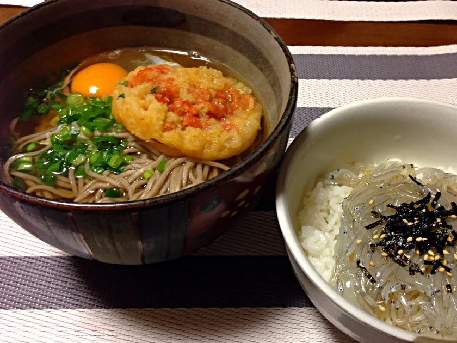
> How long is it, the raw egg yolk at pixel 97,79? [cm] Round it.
Around 4 centimetres.
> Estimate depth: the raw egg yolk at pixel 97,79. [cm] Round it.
Around 38 centimetres.
